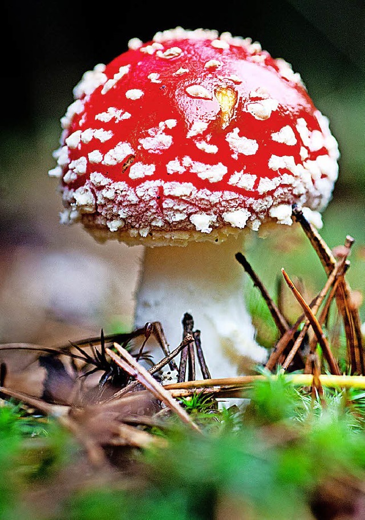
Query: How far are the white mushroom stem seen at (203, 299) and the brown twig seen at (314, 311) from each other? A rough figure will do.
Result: about 3 centimeters
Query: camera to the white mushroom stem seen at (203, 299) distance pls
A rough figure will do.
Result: about 18 centimeters
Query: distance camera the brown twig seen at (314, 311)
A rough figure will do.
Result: about 16 centimeters
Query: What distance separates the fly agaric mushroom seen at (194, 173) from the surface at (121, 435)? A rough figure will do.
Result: about 6 centimeters
